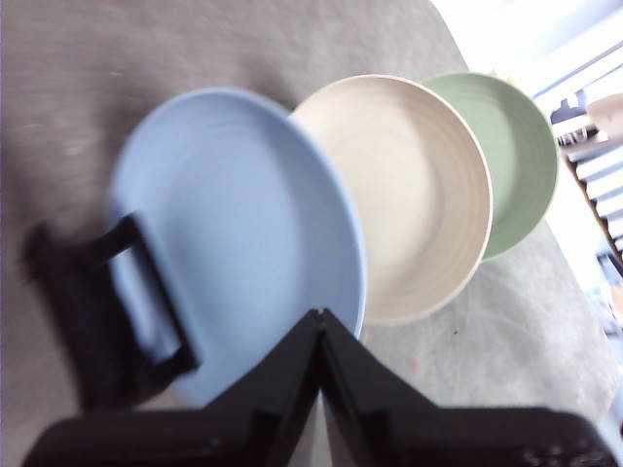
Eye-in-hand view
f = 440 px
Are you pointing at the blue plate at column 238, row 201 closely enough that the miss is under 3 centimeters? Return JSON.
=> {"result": false}
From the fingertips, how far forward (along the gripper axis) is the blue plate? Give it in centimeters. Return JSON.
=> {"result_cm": 15.6}
